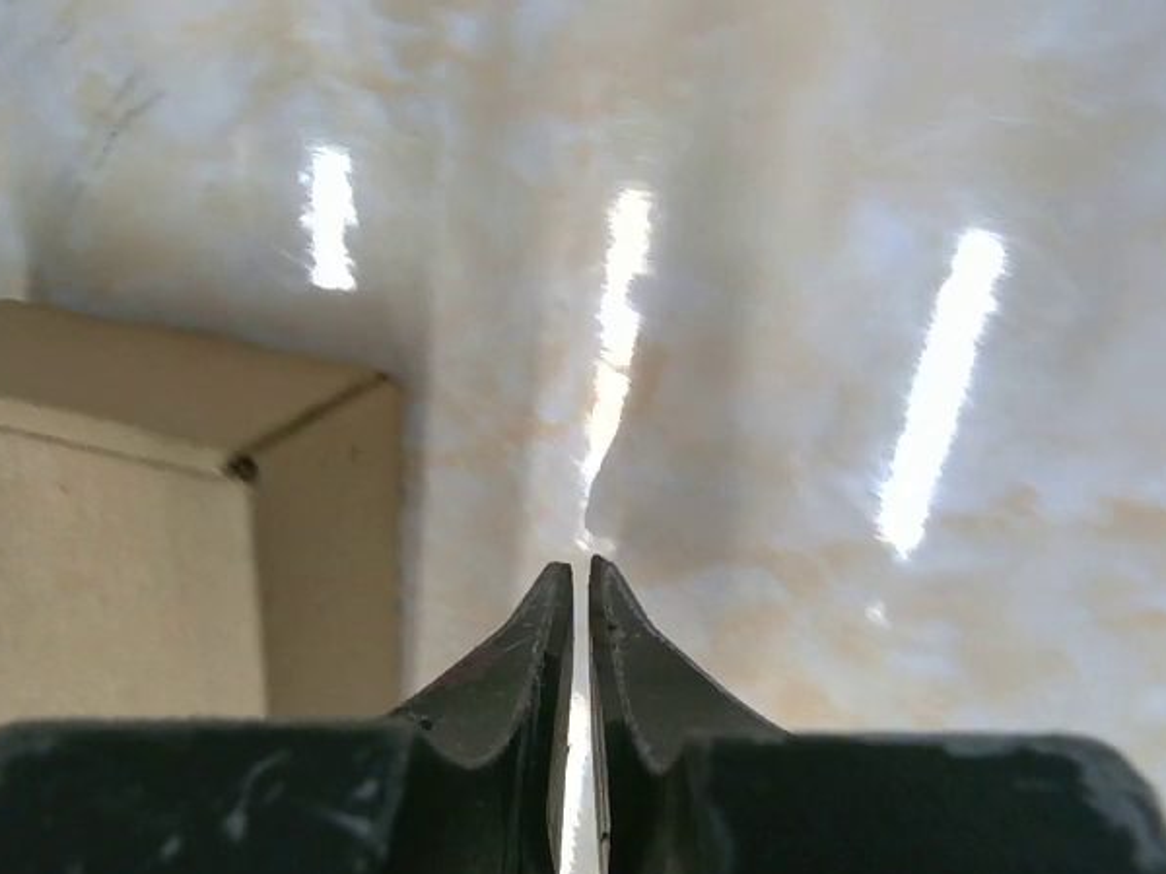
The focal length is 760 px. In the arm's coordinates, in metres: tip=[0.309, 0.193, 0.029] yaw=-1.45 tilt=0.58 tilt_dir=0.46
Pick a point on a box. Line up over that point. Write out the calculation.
Box: at (187, 490)
Where the gripper would land: (598, 543)
Offset right in the image ≈ -0.053 m
Offset up in the image ≈ 0.027 m
Image right, in the arm's axes = (cos(yaw), sin(yaw)) = (cos(-1.45), sin(-1.45)) = (0.121, -0.993)
Image up, in the arm's axes = (-sin(yaw), cos(yaw)) = (0.993, 0.121)
Move = offset right * image right + offset up * image up = -0.053 * (0.121, -0.993) + 0.027 * (0.993, 0.121) = (0.020, 0.056) m
Goal = tip + move = (0.309, 0.193) + (0.020, 0.056) = (0.329, 0.249) m
Length of the move = sqrt(0.020^2 + 0.056^2) = 0.059 m
Lined up before moving (within 0.02 m)? 0.059 >= 0.02, so no
